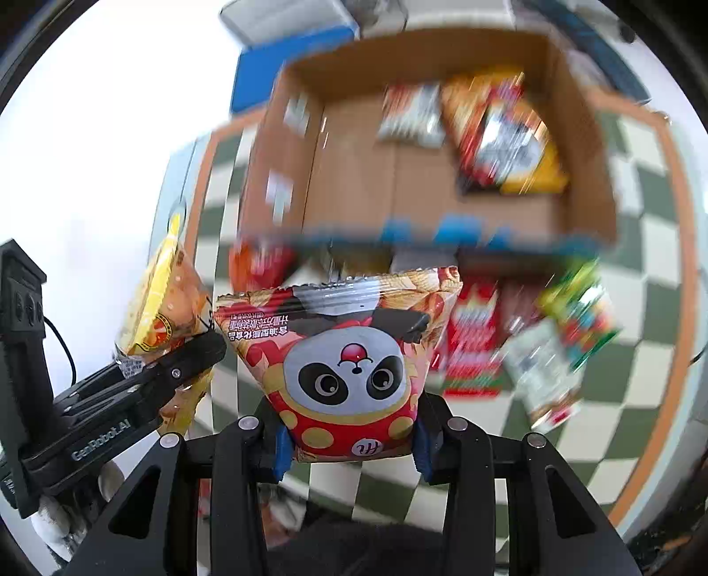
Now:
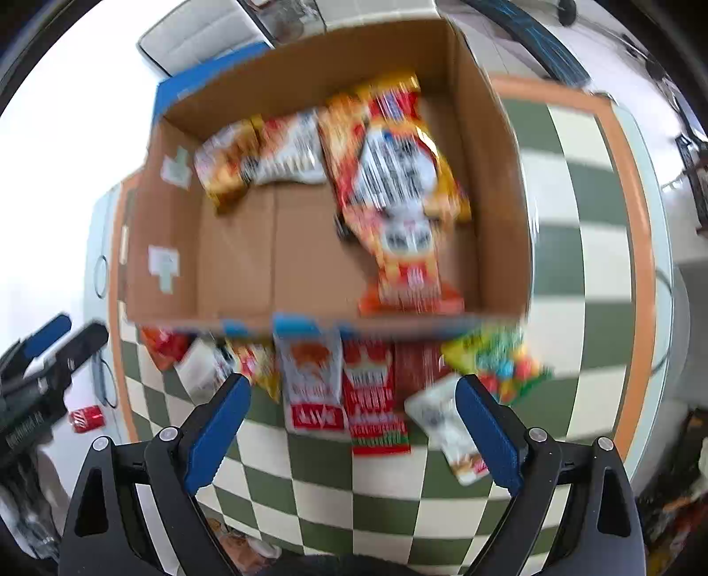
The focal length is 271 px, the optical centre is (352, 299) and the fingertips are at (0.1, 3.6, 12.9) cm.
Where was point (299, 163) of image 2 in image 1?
[421, 127]
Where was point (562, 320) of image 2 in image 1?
[627, 292]
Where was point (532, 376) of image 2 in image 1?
[606, 334]
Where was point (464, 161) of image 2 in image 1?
[559, 145]
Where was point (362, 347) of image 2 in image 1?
[474, 284]
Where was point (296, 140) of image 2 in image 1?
[418, 108]
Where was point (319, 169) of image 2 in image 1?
[438, 135]
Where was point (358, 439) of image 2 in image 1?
[454, 380]
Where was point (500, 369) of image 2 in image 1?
[582, 319]
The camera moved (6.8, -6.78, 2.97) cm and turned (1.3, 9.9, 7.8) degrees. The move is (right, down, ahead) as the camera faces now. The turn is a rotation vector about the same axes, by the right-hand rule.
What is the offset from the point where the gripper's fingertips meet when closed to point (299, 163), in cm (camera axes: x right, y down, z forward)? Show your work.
Same point in image 1: (421, 127)
Lens distortion: too large to triangulate
Depth by eye ≈ 26.8 cm
Right of the camera ≈ -5.8 cm
Down from the camera ≈ -15.0 cm
Offset = (right, down, depth) - fingertips = (-5.8, -15.0, 26.8) - (0.1, 3.6, 12.9) = (-5.9, -18.6, 13.9) cm
Between the fingers? no
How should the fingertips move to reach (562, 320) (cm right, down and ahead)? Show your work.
Same point in image 1: (627, 292)
Lens distortion: too large to triangulate
Depth by eye ≈ 21.9 cm
Right of the camera ≈ 21.8 cm
Down from the camera ≈ 2.2 cm
Offset = (right, down, depth) - fingertips = (21.8, 2.2, 21.9) - (0.1, 3.6, 12.9) = (21.7, -1.4, 9.0) cm
Between the fingers? no
